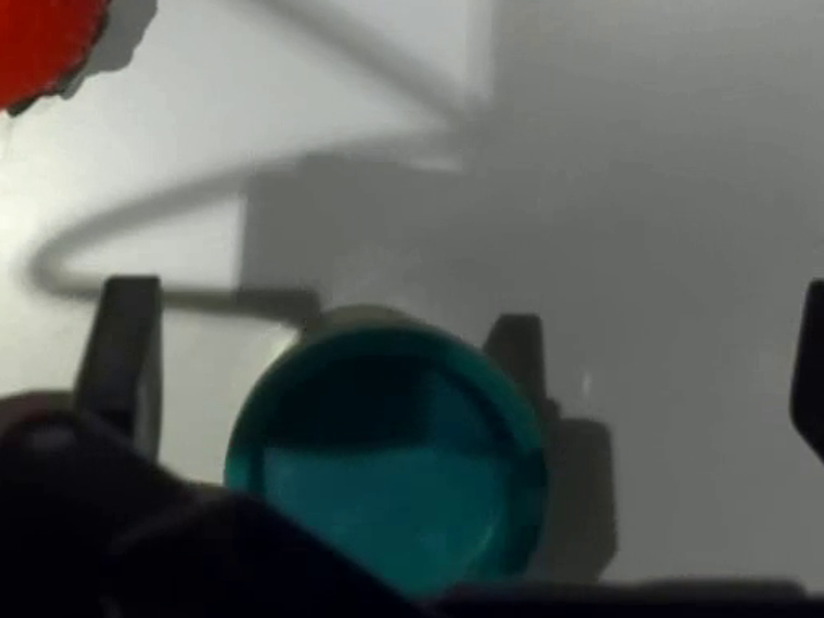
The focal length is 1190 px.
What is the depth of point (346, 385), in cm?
19.0
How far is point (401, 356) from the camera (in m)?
0.186
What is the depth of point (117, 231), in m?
0.240
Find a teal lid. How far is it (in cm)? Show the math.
Location: (388, 430)
Endpoints: (269, 368), (539, 531)
Span in pixels = √((539 − 269)² + (531 − 368)²) = 315 px
True span ≈ 4.9 cm
Depth = focal length × true span / span in pixels = 1190 × 4.9 / 315 = 18.5 cm
